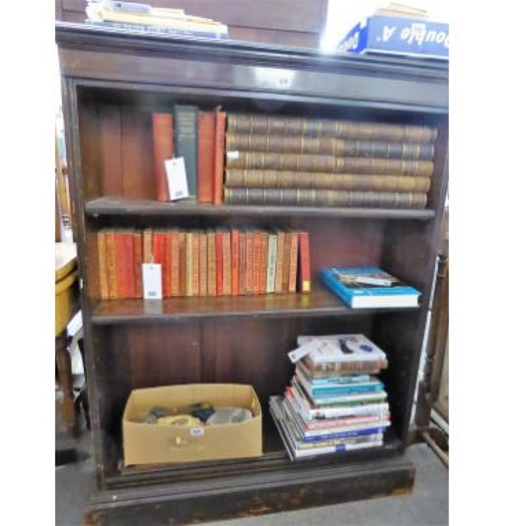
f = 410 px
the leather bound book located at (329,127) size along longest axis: 0.499 m
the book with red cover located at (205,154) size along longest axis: 0.212 m
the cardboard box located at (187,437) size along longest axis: 0.358 m
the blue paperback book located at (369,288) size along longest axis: 0.261 m
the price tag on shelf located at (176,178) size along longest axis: 0.098 m
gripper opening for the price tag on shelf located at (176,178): 0.046 m
